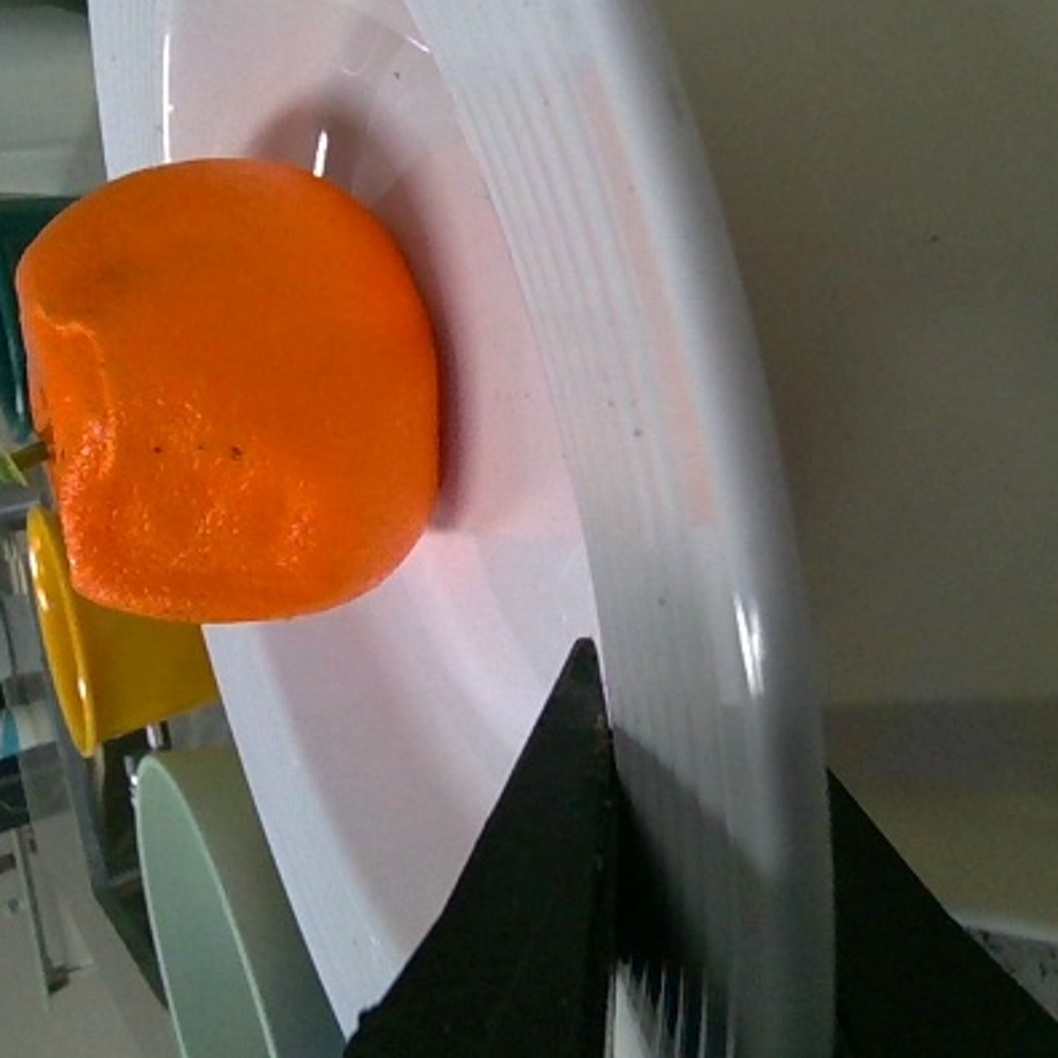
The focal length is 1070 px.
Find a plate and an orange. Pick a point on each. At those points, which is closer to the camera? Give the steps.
Plate: pixel (561, 202), depth ~ 6.8 cm
Orange: pixel (226, 429), depth ~ 13.5 cm
Depths: 6.8 < 13.5
Closer to the camera: plate
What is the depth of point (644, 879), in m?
0.08
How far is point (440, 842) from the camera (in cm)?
17.4
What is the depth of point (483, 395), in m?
0.15
